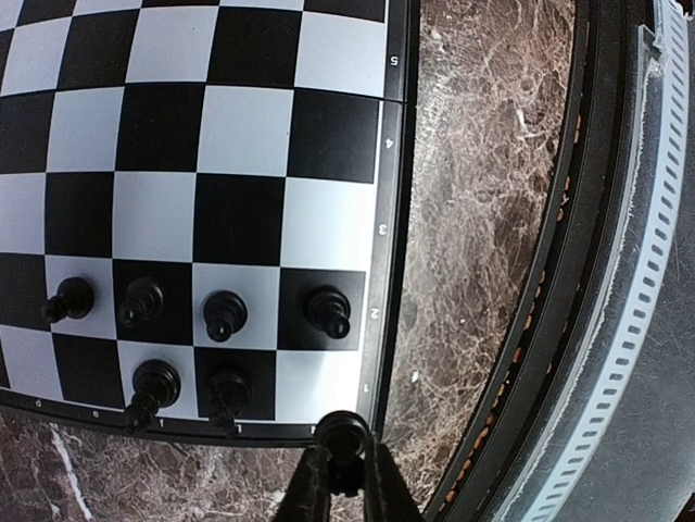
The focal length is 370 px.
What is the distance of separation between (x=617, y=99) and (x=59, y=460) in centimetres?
37.6

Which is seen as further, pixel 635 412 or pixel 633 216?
pixel 635 412

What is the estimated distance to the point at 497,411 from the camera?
0.597 ft

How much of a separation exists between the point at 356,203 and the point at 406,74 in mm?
53

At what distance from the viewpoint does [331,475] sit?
0.09 m

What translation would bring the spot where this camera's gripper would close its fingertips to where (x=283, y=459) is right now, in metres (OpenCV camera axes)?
(-0.029, 0.041, 0.070)

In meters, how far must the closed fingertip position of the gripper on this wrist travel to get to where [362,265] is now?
0.07

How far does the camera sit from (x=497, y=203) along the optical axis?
159 millimetres

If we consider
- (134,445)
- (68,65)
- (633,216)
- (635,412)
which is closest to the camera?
(68,65)

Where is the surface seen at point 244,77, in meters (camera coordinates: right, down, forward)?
(-0.033, -0.065, 0.117)

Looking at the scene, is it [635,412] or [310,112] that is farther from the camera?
[635,412]

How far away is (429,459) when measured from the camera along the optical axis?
0.579ft

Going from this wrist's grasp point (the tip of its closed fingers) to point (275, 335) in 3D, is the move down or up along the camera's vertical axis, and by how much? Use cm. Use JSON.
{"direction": "up", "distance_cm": 2.7}

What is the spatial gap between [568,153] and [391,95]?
10.5 centimetres

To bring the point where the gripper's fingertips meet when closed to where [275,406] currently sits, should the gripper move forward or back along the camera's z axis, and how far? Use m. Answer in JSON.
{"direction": "forward", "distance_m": 0.046}

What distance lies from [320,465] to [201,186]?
95 millimetres

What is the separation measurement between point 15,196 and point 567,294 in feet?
0.86

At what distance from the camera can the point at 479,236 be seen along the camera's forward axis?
16.0cm

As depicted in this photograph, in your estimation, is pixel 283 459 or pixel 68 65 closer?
pixel 68 65

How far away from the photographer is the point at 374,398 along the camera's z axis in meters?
0.15

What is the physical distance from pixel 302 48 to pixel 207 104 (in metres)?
0.04

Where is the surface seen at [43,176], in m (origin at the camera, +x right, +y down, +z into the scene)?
(-0.112, -0.033, 0.109)

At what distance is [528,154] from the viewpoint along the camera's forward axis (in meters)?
0.16

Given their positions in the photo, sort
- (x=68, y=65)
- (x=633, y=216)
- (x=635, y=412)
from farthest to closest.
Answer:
(x=635, y=412) → (x=633, y=216) → (x=68, y=65)

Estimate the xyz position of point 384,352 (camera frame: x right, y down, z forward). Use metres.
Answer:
(0.018, 0.035, 0.143)

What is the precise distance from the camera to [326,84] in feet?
0.40

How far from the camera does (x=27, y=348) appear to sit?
11.7cm
